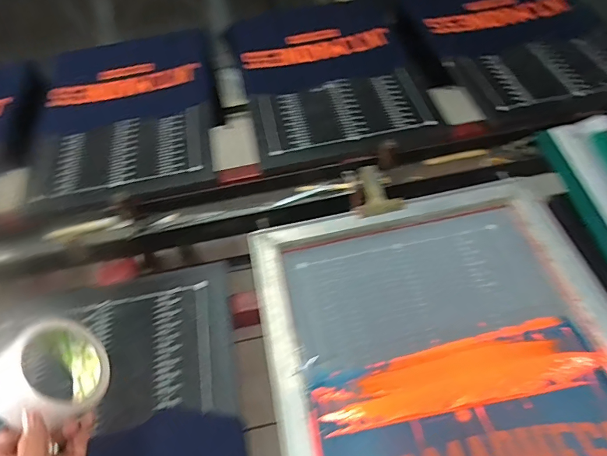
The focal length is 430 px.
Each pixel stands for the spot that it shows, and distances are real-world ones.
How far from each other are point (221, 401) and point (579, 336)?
0.489 m

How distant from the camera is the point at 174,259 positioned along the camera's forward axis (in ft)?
5.156

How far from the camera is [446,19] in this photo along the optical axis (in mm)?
1082

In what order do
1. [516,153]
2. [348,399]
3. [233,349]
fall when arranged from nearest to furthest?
1. [348,399]
2. [233,349]
3. [516,153]

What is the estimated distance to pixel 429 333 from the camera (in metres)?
0.588

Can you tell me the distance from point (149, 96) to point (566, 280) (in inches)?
36.38

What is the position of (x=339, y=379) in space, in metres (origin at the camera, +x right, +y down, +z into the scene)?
(0.049, 0.208, 0.569)

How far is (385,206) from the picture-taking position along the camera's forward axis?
0.700m

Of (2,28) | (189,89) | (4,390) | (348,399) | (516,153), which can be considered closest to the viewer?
(4,390)

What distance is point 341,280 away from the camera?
2.147 feet

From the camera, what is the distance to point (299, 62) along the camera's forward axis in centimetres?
105.2

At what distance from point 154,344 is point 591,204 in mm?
704

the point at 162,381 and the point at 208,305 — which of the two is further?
the point at 208,305

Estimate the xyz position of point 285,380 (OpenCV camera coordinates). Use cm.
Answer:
(-2.4, 20.0, 54.6)

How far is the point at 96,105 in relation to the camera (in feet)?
3.228

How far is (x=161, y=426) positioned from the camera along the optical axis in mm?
543

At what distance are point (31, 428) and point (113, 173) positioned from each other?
59.1 centimetres

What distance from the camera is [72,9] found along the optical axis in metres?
2.059

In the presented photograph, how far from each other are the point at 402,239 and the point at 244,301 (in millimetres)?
283

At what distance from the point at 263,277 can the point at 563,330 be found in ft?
1.401

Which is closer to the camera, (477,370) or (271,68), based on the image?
(477,370)

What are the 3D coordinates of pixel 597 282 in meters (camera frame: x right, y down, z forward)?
(0.414, 0.078, 0.604)
